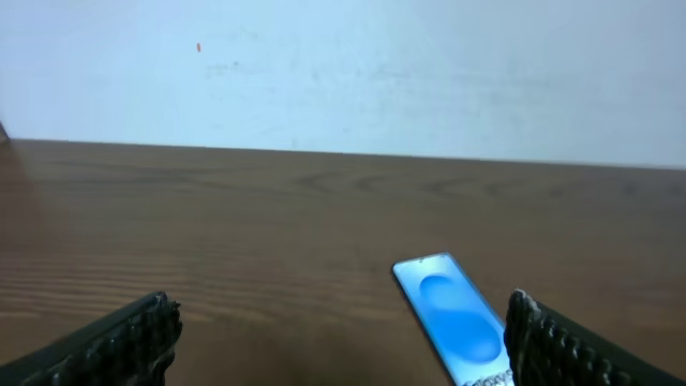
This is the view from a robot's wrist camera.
further back: the spot at pixel (271,130) or the spot at pixel (28,311) ... The spot at pixel (271,130)
further back: the spot at pixel (207,46) or the spot at pixel (282,341) ... The spot at pixel (207,46)
further back: the spot at pixel (587,235) or the spot at pixel (346,70) ... The spot at pixel (346,70)
